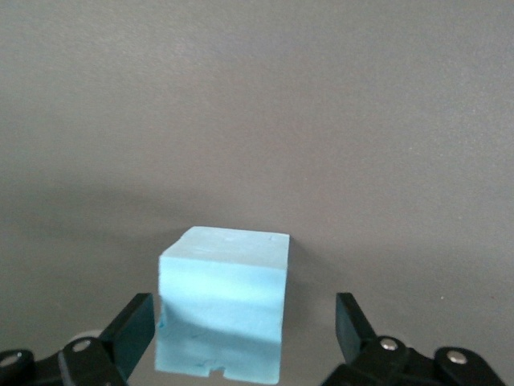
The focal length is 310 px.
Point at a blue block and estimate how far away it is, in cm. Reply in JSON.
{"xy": [222, 277], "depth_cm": 13.5}
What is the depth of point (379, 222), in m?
0.19
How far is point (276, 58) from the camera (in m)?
0.18
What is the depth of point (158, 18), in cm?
18.4
